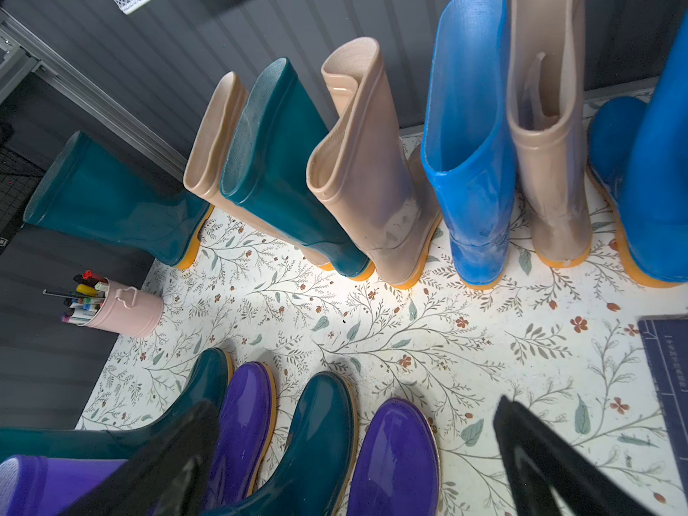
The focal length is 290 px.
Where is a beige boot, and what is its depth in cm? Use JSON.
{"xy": [375, 190], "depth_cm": 26.7}
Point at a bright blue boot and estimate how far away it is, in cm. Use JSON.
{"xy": [687, 156], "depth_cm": 23.4}
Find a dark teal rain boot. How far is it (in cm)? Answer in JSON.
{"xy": [94, 201], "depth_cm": 51.0}
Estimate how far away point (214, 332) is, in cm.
56.2
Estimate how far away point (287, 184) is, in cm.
29.4
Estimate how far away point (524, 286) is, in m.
0.375
